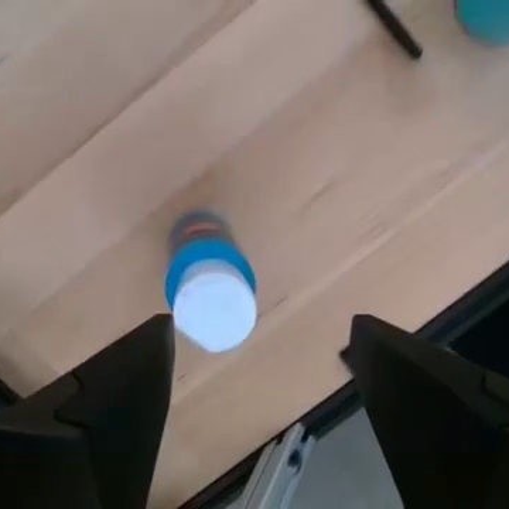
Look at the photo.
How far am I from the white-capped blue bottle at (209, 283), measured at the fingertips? 4.0 centimetres.
